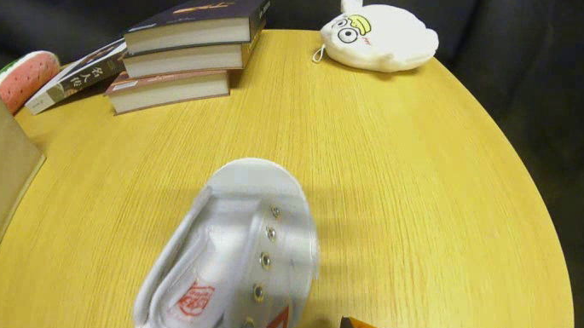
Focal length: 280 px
At which pixel can you see a wooden table, and how far away, in millimetres?
(x=412, y=196), 236mm

I'd like to know the distance between pixel (x=374, y=199) and pixel (x=211, y=130). Give it in millimetres. Number only.
194

Camera distance of pixel (x=57, y=249)? Give it in millimetres. Number only.
187

At which pixel can you see the white plush toy, and how far away, in millimetres?
(x=379, y=38), 371mm

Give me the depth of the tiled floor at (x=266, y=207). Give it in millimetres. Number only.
No tiled floor in this image.

